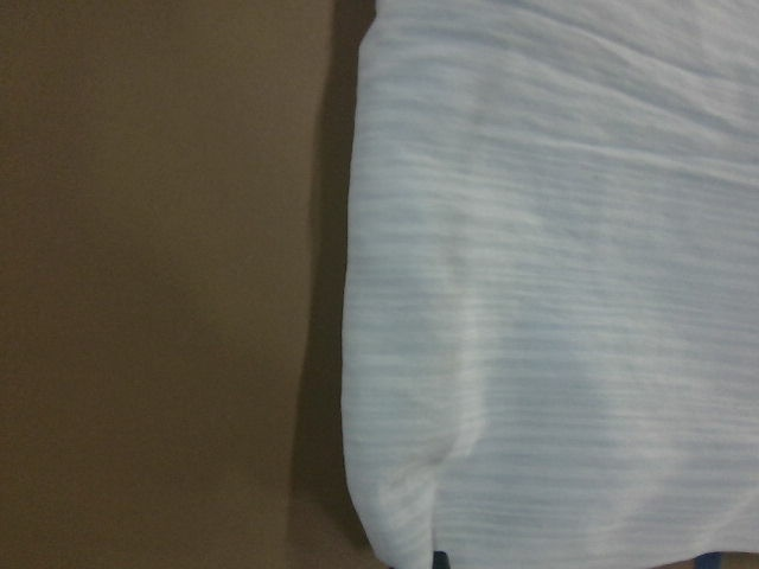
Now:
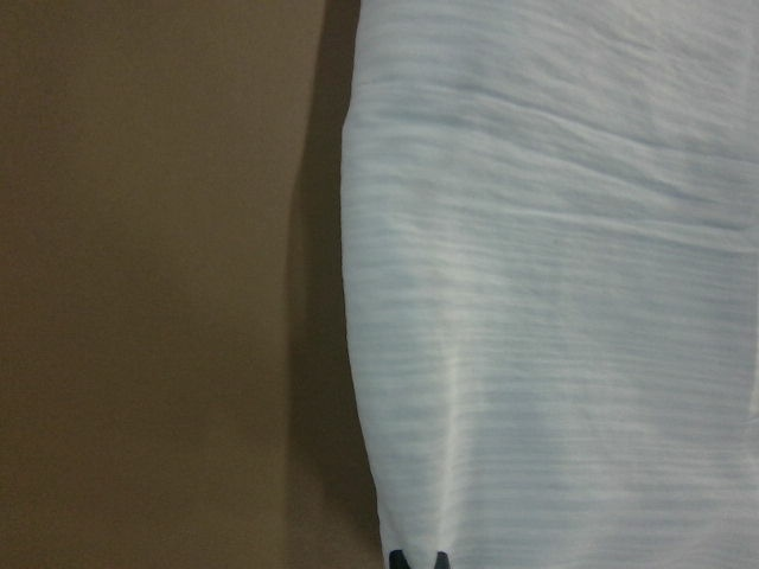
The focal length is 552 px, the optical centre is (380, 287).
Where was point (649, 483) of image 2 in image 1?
[694, 441]
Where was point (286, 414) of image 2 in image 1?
[302, 363]
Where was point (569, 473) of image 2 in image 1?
[609, 430]
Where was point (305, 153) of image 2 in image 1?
[321, 76]
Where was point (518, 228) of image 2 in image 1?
[555, 161]
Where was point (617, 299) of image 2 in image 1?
[661, 242]
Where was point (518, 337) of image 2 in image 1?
[555, 281]
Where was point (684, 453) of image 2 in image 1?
[732, 410]
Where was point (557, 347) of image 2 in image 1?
[597, 294]
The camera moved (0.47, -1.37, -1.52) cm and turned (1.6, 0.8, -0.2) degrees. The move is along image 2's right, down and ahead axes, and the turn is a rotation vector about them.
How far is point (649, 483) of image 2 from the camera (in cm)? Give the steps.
Same point in image 1: (694, 441)
Lens distortion: small
Without the rotation = (694, 441) rotated by (-1.6, -0.8, 0.2) degrees = (686, 458)
Disparity in x = 686 - 649 = 37 px
Pixels from centre = 686 - 380 = 306 px
Depth = (focal length * move right - pixels from centre * move ahead) / disparity = (552 * 0.47 - 306 * (-1.52)) / 37 = (259.44 - (-465.12)) / 37 = 724.56 / 37 = 19.6 cm
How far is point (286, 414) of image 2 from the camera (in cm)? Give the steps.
Same point in image 1: (302, 363)
Lens distortion: small
Without the rotation = (302, 363) rotated by (-1.6, -0.8, 0.2) degrees = (293, 379)
Disparity in y = 379 - 414 = -35 px
Pixels from centre = 379 - 287 = 92 px
Depth = (focal length * move down - pixels from centre * move ahead) / disparity = (552 * (-1.37) - 92 * (-1.52)) / (-35) = (-756.24 - (-139.84)) / (-35) = -616.4 / (-35) = 17.6 cm
